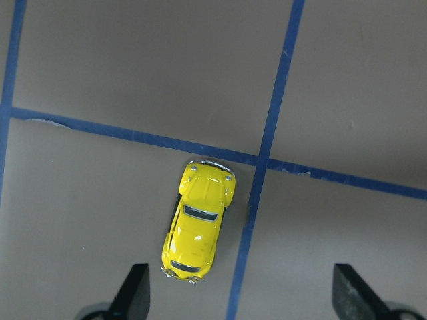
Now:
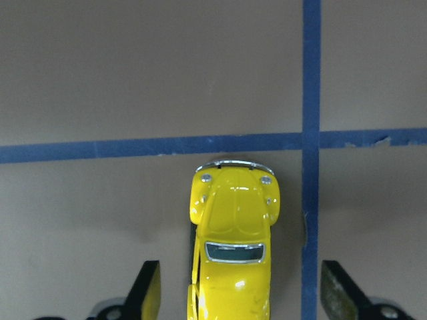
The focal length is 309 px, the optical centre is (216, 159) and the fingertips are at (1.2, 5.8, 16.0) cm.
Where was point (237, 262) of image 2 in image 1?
[199, 218]
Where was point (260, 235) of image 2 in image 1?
[216, 208]
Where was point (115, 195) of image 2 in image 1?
[137, 166]
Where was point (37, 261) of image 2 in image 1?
[78, 195]
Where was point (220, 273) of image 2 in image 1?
[189, 222]
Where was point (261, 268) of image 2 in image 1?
[212, 225]
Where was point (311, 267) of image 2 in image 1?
[247, 241]
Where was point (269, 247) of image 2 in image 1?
[220, 217]
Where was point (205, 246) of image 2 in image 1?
[184, 206]
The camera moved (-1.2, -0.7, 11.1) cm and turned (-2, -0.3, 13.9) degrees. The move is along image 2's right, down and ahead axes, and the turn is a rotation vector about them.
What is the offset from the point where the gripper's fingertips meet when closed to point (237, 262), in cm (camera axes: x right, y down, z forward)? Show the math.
In image 1: (199, 218)
Lens distortion: small
Without the rotation = (199, 218) rotated by (2, 0.3, -13.9) degrees = (214, 209)
Shift in y = 209 - 262 = -53 px
Pixels from centre = 209 - 159 = 50 px
Depth = (focal length * move down - pixels from centre * move ahead) / shift = (309 * (-0.7) - 50 * 11.1) / (-53) = (-216.3 - 555) / (-53) = -771.3 / (-53) = 14.6 cm
Right of the camera = (x - centre x) * depth / focal length = (237 - 216) * 14.6 / 309 = 1.0 cm
Down from the camera = (y - centre y) * depth / focal length = (262 - 159) * 14.6 / 309 = 4.9 cm
From the fingertips = (right, down, depth) - fingertips = (1.0, 4.9, 14.6) - (1.2, 5.8, 16.0) = (-0.2, -0.9, -1.4) cm
Between the fingers? maybe
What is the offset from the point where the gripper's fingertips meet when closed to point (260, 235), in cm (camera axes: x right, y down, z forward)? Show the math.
In image 1: (216, 208)
Lens distortion: small
Without the rotation = (216, 208) rotated by (2, 0.3, -13.9) degrees = (228, 195)
Shift in y = 195 - 235 = -40 px
Pixels from centre = 195 - 159 = 36 px
Depth = (focal length * move down - pixels from centre * move ahead) / shift = (309 * (-0.7) - 36 * 11.1) / (-40) = (-216.3 - 399.6) / (-40) = -615.9 / (-40) = 15.4 cm
Right of the camera = (x - centre x) * depth / focal length = (260 - 216) * 15.4 / 309 = 2.2 cm
Down from the camera = (y - centre y) * depth / focal length = (235 - 159) * 15.4 / 309 = 3.8 cm
From the fingertips = (right, down, depth) - fingertips = (2.2, 3.8, 15.4) - (1.2, 5.8, 16.0) = (1.0, -2.0, -0.6) cm
Between the fingers? no
